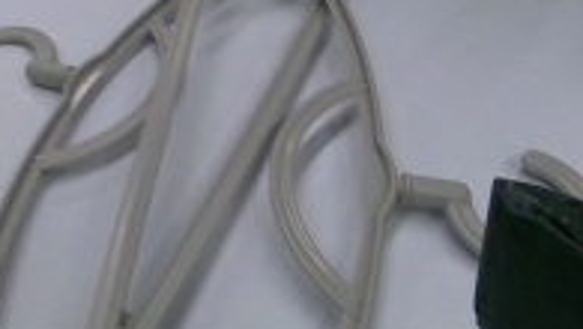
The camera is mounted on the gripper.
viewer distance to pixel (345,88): 329 millimeters
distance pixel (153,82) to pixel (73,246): 106 millimeters
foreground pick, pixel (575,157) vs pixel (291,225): Pixel (291,225)
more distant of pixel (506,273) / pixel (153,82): Pixel (153,82)
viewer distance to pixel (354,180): 293 millimeters
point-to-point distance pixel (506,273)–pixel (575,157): 233 millimeters
